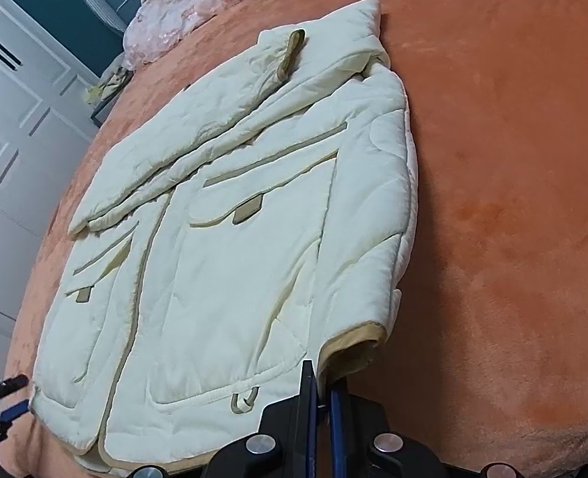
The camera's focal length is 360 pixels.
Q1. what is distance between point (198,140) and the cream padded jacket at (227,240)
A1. 0.167 meters

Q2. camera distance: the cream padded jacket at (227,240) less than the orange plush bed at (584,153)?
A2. no

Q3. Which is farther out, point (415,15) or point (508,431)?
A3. point (415,15)

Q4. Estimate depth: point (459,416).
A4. 0.133 meters

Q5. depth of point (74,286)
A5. 0.410 meters

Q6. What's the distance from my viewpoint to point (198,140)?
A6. 0.377 meters

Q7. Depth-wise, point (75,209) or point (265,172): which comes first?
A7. point (265,172)

